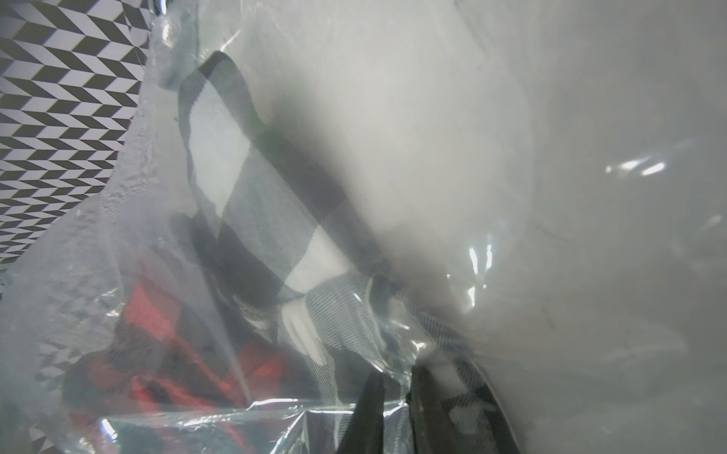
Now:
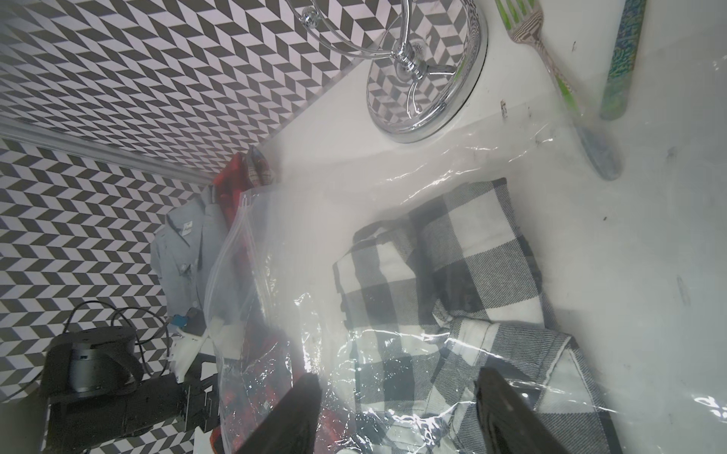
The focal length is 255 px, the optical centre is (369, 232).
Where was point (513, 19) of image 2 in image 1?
out of view
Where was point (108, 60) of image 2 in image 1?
out of view
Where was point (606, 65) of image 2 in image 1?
out of view
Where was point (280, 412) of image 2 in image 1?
on the gripper
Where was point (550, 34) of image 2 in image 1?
out of view
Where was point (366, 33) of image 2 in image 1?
out of view
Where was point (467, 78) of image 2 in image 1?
out of view
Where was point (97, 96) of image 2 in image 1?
out of view
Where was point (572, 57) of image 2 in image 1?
out of view
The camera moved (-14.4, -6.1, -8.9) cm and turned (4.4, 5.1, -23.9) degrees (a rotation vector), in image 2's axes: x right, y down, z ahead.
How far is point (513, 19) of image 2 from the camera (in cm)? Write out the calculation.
Match in image 1: out of view, so can't triangulate
Depth by eye ≈ 22.7 cm
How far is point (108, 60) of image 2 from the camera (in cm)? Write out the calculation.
Match in image 1: out of view, so can't triangulate
Depth by eye ≈ 38.7 cm
